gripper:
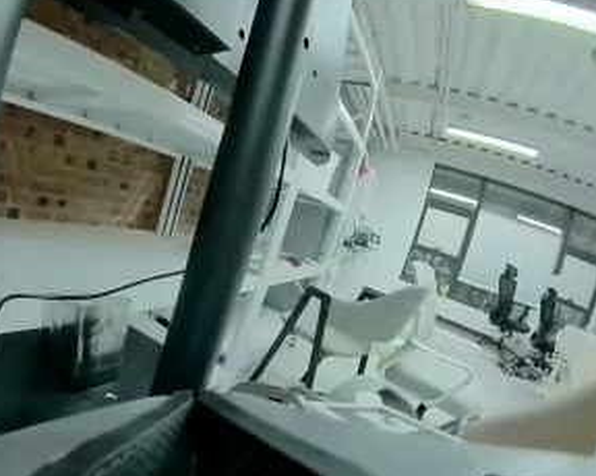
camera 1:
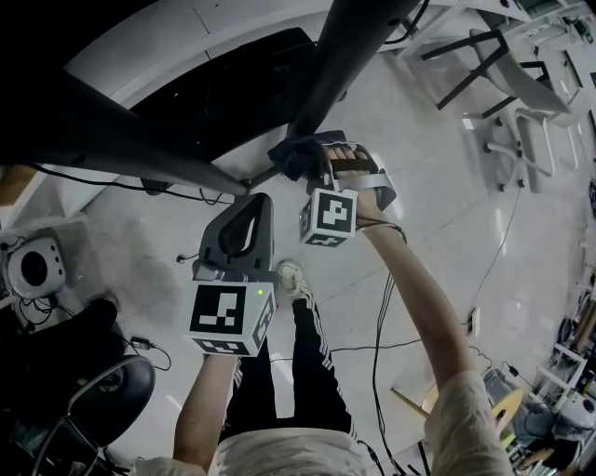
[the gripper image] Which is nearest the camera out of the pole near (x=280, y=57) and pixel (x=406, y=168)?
The pole near (x=280, y=57).
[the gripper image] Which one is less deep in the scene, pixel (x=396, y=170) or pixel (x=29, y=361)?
Pixel (x=29, y=361).
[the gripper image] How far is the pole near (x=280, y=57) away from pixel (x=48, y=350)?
~0.39 meters.
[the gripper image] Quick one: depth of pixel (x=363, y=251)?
~4.63 meters.
